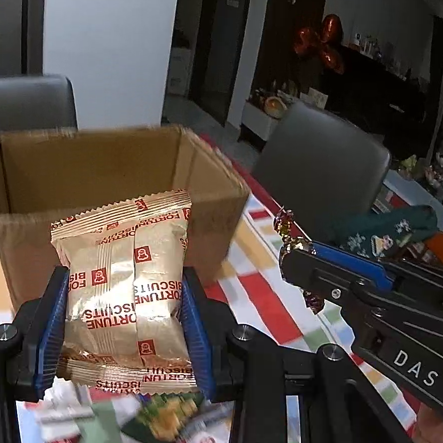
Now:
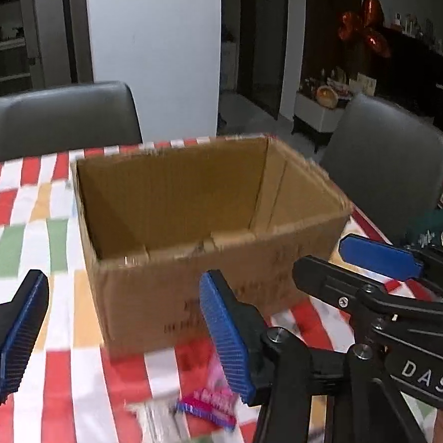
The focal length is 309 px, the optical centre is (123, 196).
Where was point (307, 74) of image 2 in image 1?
[258, 84]
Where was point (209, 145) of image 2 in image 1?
[121, 131]
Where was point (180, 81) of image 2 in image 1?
[127, 81]
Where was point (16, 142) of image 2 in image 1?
out of view
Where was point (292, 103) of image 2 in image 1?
[240, 111]
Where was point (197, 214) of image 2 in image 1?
[111, 196]
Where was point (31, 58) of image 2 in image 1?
out of view
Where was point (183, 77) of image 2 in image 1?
[130, 77]
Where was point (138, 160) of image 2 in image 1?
[55, 140]
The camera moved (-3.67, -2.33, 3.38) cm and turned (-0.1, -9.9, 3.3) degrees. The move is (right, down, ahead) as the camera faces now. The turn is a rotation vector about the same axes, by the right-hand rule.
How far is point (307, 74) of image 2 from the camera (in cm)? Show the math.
Match in image 1: (258, 84)
Lens distortion: too large to triangulate
Depth by eye ≈ 207.9 cm
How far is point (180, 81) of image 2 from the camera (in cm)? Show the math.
Match in image 1: (127, 81)
Lens distortion: too large to triangulate
Depth by eye ≈ 133.5 cm
